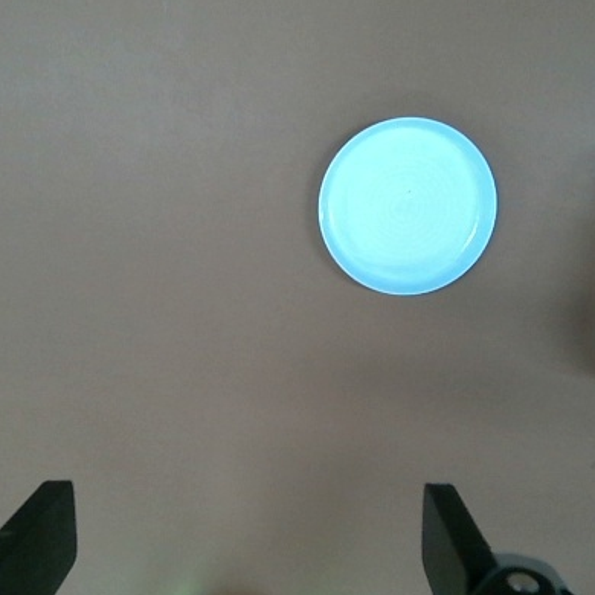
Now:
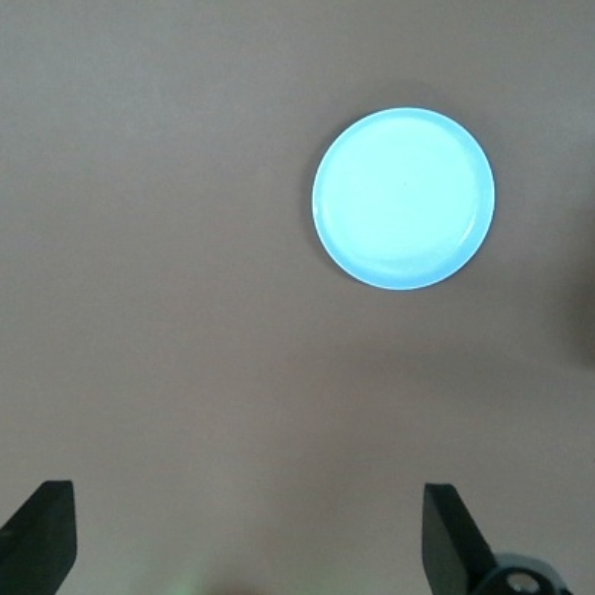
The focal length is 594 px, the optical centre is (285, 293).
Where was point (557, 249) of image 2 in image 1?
[557, 257]
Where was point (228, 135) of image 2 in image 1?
[237, 141]
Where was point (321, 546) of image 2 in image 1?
[321, 549]
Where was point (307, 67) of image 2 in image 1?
[315, 77]
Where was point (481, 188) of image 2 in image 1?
[483, 197]
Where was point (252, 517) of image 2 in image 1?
[254, 519]
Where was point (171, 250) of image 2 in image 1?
[179, 254]
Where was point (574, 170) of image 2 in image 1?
[574, 180]
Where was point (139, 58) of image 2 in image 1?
[151, 66]
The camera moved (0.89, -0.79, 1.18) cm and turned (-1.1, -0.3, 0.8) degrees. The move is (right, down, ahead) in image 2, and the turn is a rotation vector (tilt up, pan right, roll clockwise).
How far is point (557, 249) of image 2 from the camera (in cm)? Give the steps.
Same point in image 1: (557, 257)
Lens distortion: small
Without the rotation = (557, 257) rotated by (1.1, 0.3, -0.8) degrees = (561, 242)
Disparity in y = 242 - 249 = -7 px, too small to triangulate
Depth by eye ≈ 62.6 cm
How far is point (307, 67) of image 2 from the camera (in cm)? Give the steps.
Same point in image 1: (315, 77)
Lens distortion: small
Without the rotation = (315, 77) rotated by (1.1, 0.3, -0.8) degrees = (315, 64)
Disparity in x = 315 - 307 = 8 px, too small to triangulate
Depth by eye ≈ 60.3 cm
